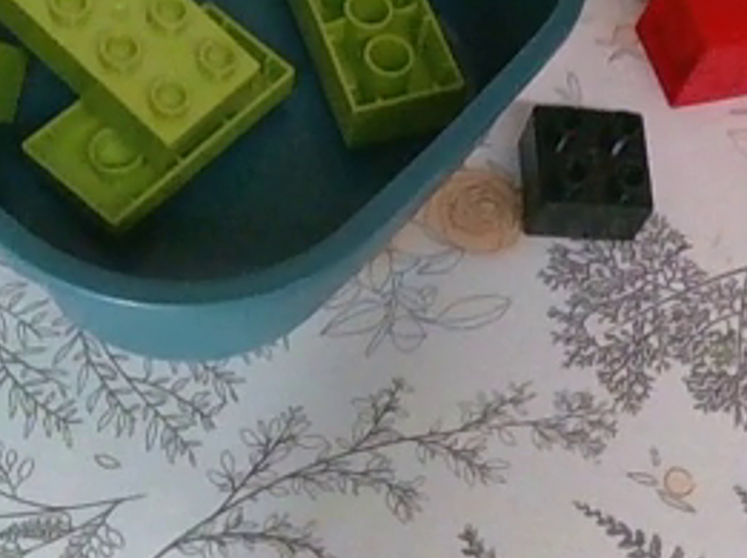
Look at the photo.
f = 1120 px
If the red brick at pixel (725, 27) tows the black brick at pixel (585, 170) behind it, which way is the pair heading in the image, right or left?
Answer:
right
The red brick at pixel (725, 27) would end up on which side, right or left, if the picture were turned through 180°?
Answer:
left
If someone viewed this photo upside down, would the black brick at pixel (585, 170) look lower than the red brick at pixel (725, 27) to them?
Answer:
no
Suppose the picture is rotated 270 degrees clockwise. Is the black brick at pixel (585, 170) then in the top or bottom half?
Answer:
top
